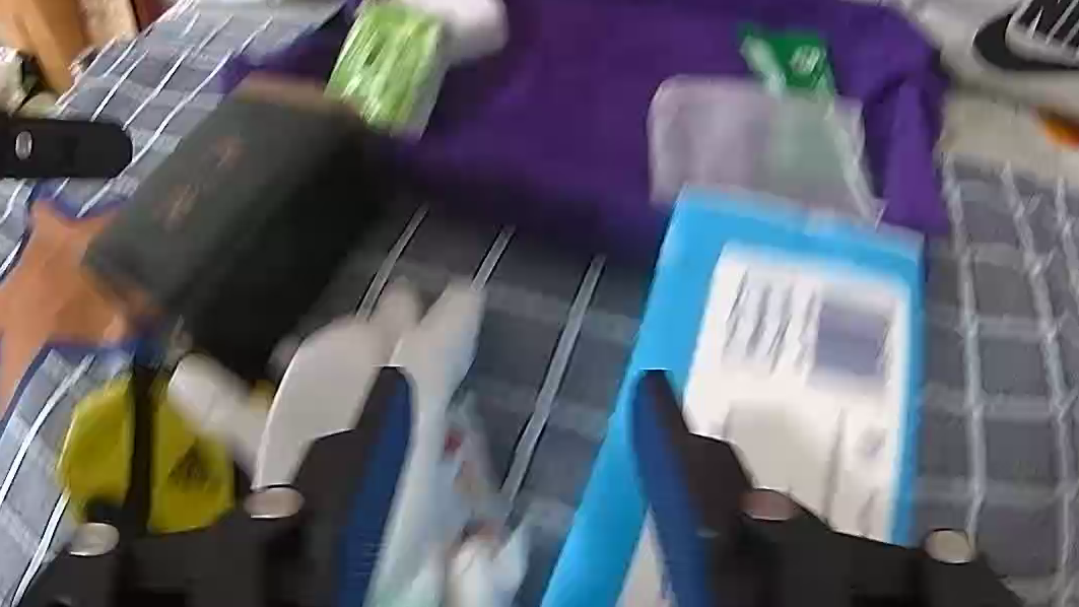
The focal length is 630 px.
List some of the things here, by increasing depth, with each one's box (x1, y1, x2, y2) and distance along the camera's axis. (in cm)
- yellow pouch: [58, 376, 234, 533], 19.2 cm
- black box: [85, 75, 383, 381], 20.9 cm
- green snack packet: [740, 25, 836, 96], 32.4 cm

